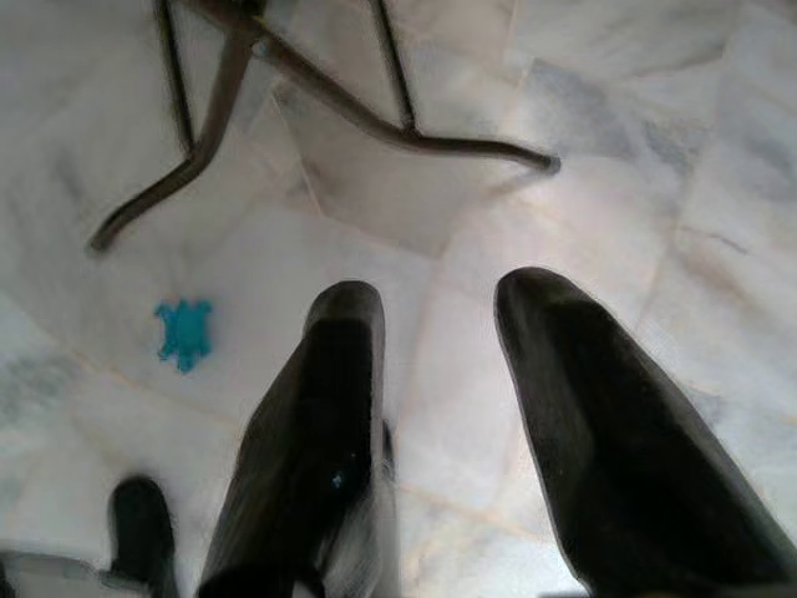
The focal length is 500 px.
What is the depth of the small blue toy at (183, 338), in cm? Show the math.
Physical size ≈ 9.1 cm
Endpoints: (183, 300), (183, 371)
Apparent size = 371 - 300 = 71 px
Depth = focal length * physical size / apparent size = 500 * 9.1 / 71 = 64.1 cm
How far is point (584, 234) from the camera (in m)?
0.683
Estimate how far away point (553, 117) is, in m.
0.720
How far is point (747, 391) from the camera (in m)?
0.652
